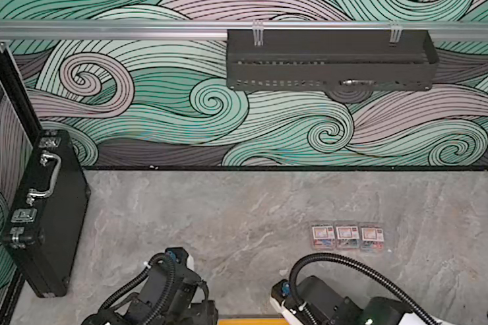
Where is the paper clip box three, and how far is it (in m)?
(347, 236), 1.071 m
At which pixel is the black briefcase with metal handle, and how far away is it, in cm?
(41, 234), 86.4 cm
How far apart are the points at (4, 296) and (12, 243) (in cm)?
28.0
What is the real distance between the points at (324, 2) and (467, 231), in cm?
60.4
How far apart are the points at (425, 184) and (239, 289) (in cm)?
54.7
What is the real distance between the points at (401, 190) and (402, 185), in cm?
1.2
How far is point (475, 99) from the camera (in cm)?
113.0
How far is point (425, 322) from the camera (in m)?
0.536
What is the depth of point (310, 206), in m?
1.161
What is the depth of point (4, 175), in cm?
106.4
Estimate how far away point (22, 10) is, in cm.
95.6
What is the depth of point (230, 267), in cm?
104.7
